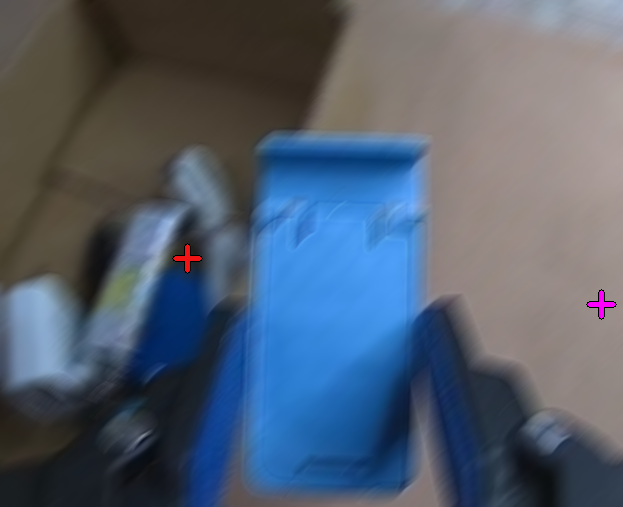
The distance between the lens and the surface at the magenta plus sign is 0.208 m.
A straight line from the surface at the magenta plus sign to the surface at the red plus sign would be 0.170 m long.
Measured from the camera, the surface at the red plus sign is 0.249 m away.
